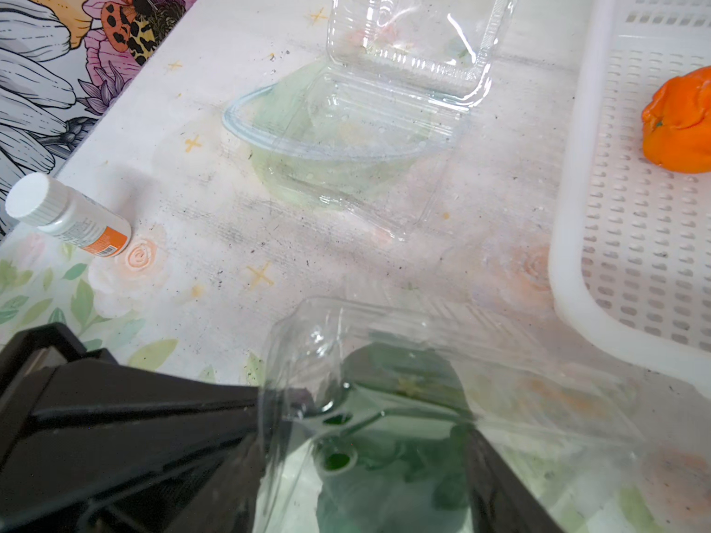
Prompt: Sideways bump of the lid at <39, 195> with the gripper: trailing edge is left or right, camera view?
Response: Right.

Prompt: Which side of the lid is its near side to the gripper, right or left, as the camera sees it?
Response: Right.

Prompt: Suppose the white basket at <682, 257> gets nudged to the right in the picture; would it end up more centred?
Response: No.

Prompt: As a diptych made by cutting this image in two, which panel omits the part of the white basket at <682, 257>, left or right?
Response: Left.

